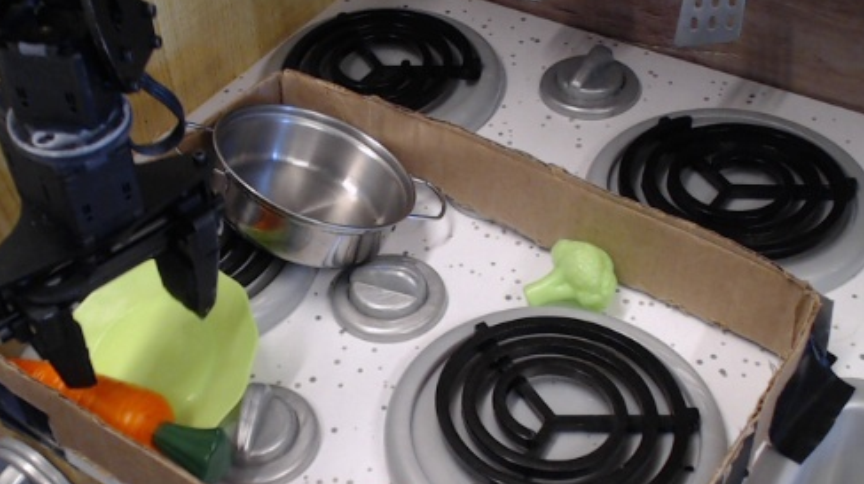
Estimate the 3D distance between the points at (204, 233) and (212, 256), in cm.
1.3
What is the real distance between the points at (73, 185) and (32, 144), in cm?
2.0
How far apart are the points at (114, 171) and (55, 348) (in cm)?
7.0
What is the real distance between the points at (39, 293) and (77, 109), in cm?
7.6
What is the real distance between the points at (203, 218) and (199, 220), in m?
0.002
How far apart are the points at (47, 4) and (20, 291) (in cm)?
10.0
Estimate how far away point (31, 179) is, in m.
0.378
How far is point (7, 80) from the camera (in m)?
0.335
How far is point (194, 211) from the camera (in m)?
0.410
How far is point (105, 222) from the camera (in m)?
0.377
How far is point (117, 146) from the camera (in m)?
0.352
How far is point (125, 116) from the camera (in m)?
0.355
